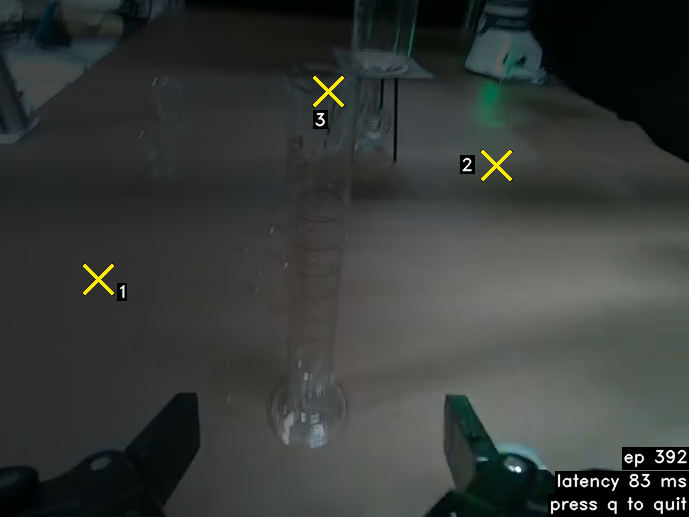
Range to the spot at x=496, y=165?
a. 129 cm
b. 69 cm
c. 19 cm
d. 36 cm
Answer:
b.
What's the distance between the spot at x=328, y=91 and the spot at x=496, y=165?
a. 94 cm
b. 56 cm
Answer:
b.
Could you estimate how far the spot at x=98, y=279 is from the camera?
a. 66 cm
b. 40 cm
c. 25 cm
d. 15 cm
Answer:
b.
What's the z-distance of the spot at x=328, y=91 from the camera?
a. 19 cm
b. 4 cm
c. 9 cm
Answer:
a.
